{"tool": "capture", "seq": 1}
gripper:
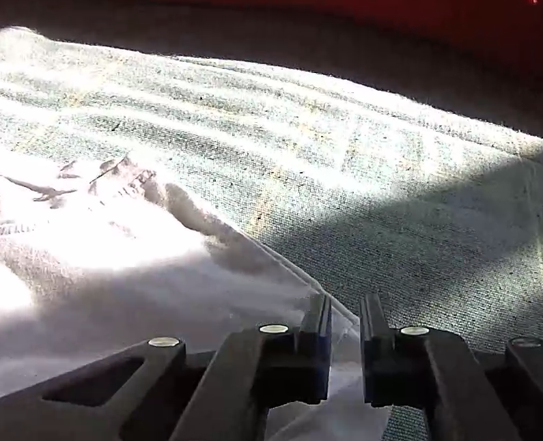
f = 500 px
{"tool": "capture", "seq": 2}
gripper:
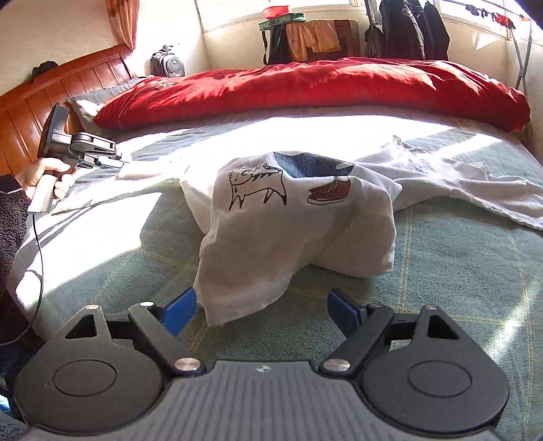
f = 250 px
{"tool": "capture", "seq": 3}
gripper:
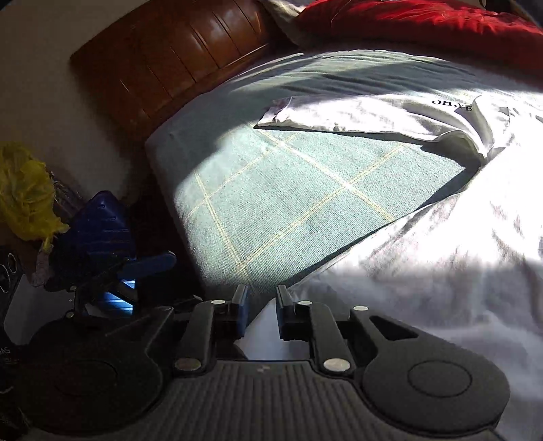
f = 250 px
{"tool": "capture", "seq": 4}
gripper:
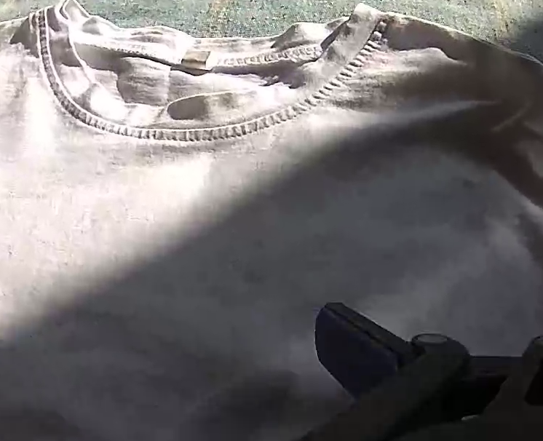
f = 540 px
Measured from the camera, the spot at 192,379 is 6.7 inches away.
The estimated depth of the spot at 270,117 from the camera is 9.0 inches.
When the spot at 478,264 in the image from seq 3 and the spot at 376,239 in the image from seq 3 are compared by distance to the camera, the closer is the spot at 478,264 in the image from seq 3.
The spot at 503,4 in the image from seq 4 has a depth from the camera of 10.6 inches.
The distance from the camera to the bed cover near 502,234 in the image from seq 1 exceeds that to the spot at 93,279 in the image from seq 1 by 1.8 inches.
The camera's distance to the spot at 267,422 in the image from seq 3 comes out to 1.5 inches.
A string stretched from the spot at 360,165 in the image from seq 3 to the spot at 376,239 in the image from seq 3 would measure 4.3 inches.
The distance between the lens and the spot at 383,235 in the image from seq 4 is 7.6 inches.
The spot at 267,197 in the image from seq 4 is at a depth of 8.2 inches.
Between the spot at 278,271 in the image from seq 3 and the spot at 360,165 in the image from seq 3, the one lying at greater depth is the spot at 360,165 in the image from seq 3.
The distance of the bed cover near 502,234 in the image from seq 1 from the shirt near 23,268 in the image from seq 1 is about 10.0 inches.
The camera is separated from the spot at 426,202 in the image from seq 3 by 8.1 inches.
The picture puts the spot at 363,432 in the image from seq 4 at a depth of 2.7 inches.
